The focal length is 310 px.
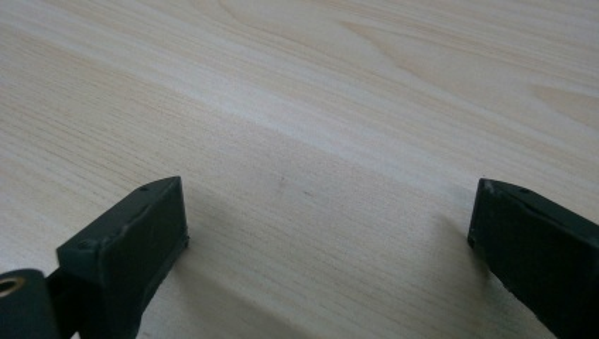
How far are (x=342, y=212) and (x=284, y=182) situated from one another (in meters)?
0.02

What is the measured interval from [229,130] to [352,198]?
5.4 cm

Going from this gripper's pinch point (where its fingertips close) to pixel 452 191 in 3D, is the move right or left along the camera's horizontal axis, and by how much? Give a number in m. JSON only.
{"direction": "right", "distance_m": 0.047}

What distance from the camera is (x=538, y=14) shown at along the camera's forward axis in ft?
0.50

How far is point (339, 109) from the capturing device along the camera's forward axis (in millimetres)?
127

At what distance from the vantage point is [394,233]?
10.3 cm

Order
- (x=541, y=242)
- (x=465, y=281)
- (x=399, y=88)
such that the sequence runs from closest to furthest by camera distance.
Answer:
(x=541, y=242) → (x=465, y=281) → (x=399, y=88)

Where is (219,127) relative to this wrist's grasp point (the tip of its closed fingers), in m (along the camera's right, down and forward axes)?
(-0.040, -0.023, 0.009)

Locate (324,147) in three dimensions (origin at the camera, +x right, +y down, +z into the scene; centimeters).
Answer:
(1.0, -0.8, 11.8)

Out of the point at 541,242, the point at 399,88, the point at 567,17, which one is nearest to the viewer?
the point at 541,242

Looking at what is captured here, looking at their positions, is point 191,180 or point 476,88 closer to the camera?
point 191,180

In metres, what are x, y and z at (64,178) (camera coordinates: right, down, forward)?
(-0.085, 0.003, 0.110)

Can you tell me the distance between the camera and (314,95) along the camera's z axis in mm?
130

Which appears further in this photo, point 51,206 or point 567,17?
point 567,17

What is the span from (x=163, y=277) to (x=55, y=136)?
0.09 meters

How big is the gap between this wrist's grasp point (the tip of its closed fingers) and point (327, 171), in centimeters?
0.6

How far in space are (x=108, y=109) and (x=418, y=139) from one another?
0.13m

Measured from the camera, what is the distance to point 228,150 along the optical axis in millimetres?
117

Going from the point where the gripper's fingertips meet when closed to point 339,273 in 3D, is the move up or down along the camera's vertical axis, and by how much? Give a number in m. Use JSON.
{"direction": "down", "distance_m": 0.027}

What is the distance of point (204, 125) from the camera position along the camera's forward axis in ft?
0.40

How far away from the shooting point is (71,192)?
10.8 cm

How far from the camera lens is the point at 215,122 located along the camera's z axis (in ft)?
0.40

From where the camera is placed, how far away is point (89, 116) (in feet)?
0.41

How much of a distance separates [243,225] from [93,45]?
0.12 m

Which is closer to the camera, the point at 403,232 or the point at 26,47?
the point at 403,232

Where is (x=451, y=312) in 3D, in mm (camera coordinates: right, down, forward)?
(46, 44, 93)

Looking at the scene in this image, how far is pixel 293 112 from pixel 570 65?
0.423 feet
